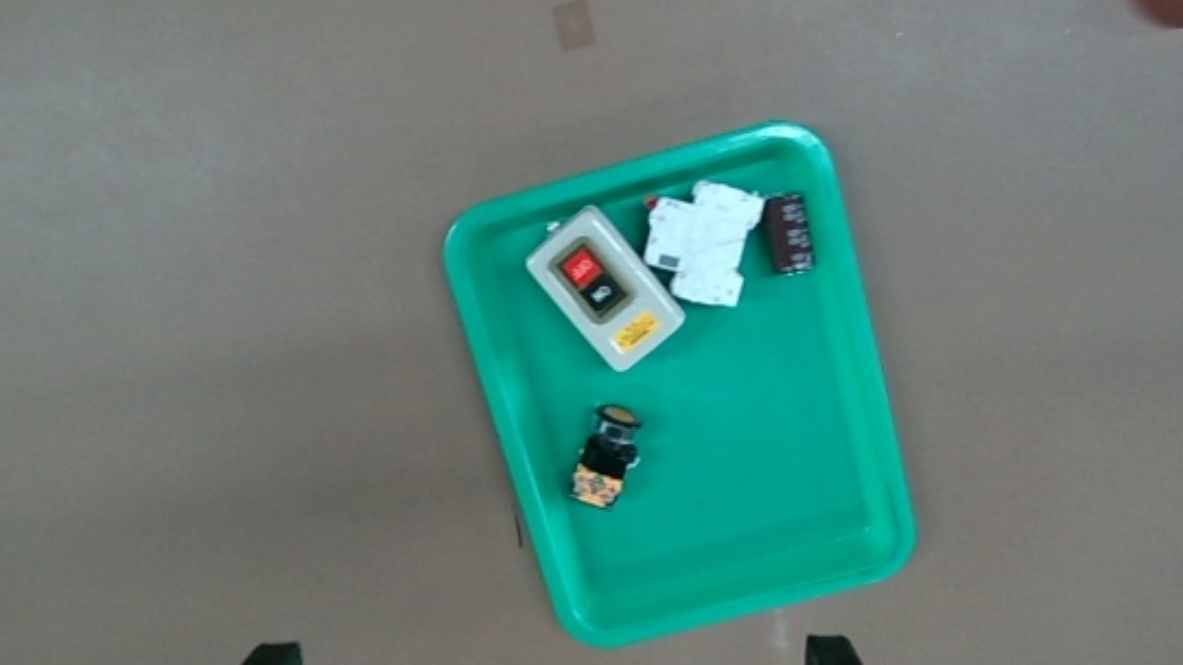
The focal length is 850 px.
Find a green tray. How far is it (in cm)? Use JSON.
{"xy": [764, 499], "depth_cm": 62.4}
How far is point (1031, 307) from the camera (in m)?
0.594
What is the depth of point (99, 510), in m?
0.638
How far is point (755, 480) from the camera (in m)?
0.621
